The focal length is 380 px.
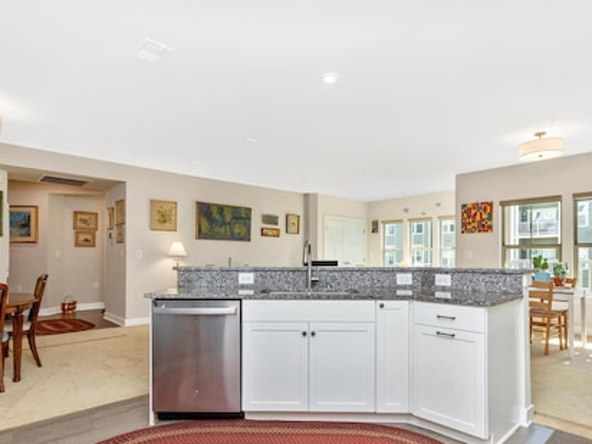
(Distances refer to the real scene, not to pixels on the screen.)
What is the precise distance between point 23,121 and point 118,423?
358cm

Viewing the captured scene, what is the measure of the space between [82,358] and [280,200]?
535cm

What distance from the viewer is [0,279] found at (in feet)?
18.0

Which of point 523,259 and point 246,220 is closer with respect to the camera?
point 523,259

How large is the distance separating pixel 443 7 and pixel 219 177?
5.46 m

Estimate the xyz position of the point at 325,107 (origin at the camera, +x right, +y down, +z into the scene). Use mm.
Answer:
(304, -1124, 3887)

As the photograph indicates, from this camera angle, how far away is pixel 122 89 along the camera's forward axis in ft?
11.6

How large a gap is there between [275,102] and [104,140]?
2.55 meters

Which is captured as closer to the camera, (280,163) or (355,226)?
(280,163)

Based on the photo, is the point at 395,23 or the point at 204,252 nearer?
the point at 395,23

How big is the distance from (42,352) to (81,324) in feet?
5.92

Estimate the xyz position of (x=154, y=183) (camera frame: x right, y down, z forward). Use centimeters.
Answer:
(-240, -62, 661)

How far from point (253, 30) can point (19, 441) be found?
2950 mm

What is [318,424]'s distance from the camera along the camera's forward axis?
7.68 ft

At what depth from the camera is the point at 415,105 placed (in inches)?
150

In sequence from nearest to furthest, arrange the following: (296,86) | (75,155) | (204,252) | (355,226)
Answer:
(296,86)
(75,155)
(204,252)
(355,226)

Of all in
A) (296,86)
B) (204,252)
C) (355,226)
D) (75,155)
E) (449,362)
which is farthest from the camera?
(355,226)

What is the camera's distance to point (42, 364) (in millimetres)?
3782

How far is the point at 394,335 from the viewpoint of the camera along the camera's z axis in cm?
240

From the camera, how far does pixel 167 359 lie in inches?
97.2

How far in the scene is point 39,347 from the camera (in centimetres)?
451

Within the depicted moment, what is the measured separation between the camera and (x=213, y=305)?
2489 millimetres

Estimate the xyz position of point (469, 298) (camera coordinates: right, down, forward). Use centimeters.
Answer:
(109, 48, 228)
